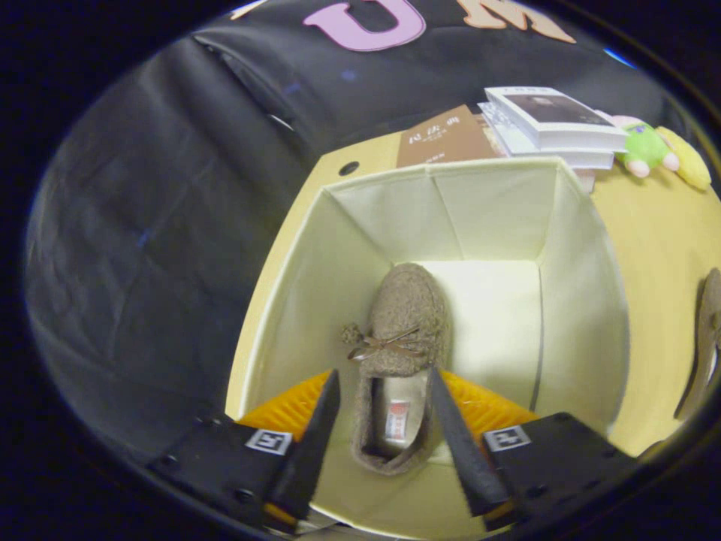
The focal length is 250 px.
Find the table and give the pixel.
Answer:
[662, 248]

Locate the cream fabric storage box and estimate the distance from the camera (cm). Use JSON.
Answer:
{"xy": [580, 300], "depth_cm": 10.7}

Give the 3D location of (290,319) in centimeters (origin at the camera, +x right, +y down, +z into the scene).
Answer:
(-5.0, 3.9, 16.6)

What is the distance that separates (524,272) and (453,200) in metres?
0.14

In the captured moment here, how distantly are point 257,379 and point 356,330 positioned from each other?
110 mm

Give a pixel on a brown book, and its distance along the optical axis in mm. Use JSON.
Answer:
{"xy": [444, 139], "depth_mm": 343}

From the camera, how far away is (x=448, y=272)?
276mm

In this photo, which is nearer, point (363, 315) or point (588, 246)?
point (588, 246)

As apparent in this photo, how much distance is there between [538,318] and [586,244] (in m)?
0.14

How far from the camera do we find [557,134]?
0.613 feet

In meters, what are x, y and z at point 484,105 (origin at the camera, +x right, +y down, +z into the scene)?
(0.237, -0.398, 0.347)

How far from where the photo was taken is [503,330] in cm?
21.7

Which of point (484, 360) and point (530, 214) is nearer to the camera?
point (530, 214)

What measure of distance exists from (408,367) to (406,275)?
10.3cm

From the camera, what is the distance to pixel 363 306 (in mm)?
247

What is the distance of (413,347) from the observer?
18.7 cm

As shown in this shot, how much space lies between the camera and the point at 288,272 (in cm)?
16.7

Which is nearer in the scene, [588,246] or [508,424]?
[508,424]

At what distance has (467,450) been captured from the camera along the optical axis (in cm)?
5.4

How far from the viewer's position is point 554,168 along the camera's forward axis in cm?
10.8
